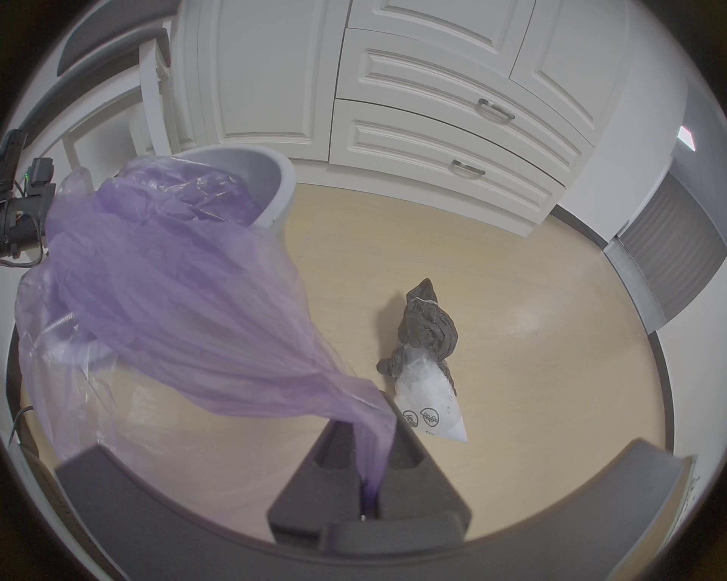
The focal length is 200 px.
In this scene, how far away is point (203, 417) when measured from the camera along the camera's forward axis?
0.20 m

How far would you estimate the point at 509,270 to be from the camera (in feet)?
1.64

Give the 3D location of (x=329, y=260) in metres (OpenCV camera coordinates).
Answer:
(-0.070, -0.064, 0.398)

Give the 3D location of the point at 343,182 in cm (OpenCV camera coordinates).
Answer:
(-6.4, -34.0, 56.3)

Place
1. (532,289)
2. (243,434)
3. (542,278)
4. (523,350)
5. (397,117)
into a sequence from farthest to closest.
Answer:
(542,278) > (532,289) > (397,117) > (523,350) > (243,434)

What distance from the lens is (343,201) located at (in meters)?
0.54

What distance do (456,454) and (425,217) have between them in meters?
0.58

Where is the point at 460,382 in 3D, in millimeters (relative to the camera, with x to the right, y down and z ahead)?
(162, 153, 292)

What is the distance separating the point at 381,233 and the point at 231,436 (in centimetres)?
49.3

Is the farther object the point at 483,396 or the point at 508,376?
the point at 508,376

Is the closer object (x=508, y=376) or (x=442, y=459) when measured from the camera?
(x=442, y=459)

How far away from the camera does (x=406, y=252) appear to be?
0.45 metres

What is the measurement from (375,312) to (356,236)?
0.20 metres

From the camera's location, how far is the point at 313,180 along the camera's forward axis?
1.832 ft

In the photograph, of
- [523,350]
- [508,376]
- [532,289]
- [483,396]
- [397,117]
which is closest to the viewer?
[483,396]

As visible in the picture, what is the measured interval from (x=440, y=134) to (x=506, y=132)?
19.1 cm

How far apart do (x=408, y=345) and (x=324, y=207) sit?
42.5cm

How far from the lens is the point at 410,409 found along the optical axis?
0.22 m

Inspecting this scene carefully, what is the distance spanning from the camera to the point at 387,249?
445 millimetres

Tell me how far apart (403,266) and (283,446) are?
38.9 centimetres

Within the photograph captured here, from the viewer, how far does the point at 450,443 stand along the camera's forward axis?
0.763 feet

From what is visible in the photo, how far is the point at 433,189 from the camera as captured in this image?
55.5 centimetres

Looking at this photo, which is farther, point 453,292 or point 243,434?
point 453,292
